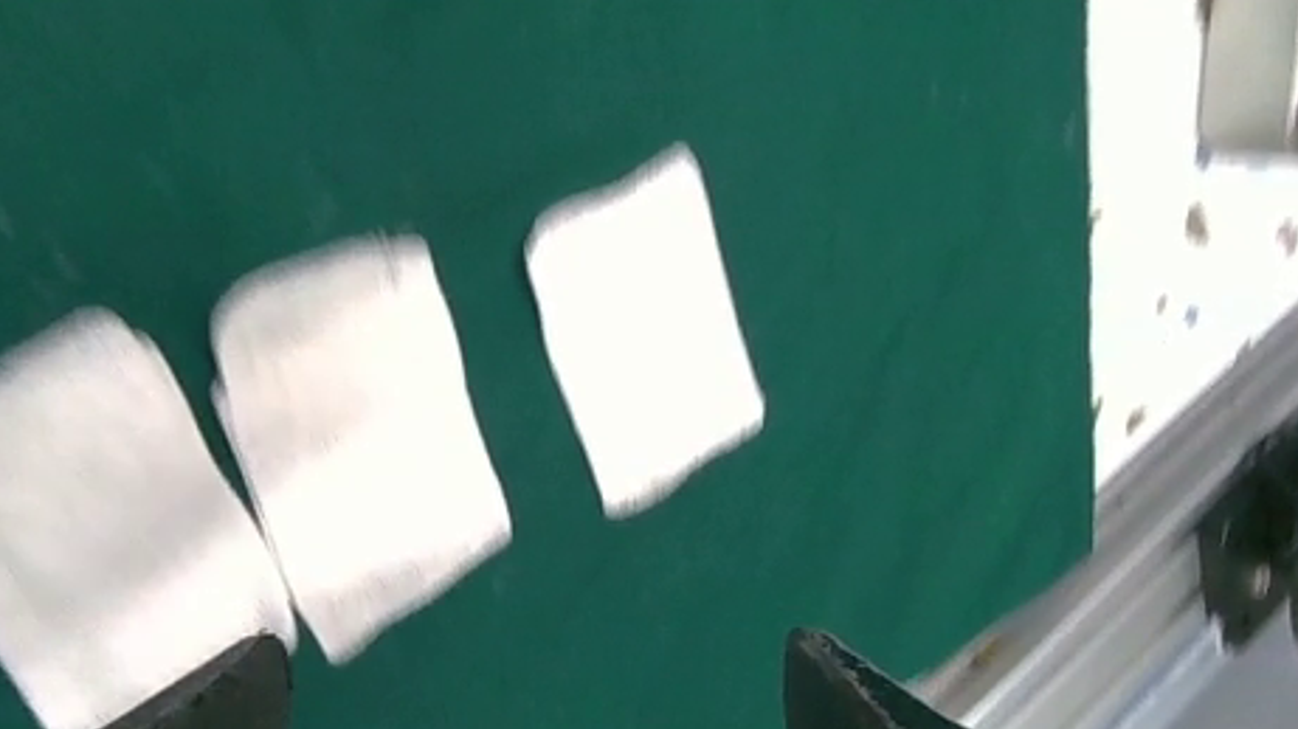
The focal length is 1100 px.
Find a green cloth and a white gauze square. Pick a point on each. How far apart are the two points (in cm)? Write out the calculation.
Green cloth: at (38, 46), depth ≈ 16.9 cm
White gauze square: at (626, 268), depth ≈ 24.0 cm
Gap across the image ≈ 9.6 cm
Depth gap = 24.0 - 16.9 = 7.1 cm
Total distance = sqrt(gap across the image^2 + depth gap^2) = sqrt(9.6^2 + 7.1^2) = 11.9 cm
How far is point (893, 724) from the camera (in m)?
0.11
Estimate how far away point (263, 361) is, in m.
0.20
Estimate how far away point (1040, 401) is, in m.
0.34
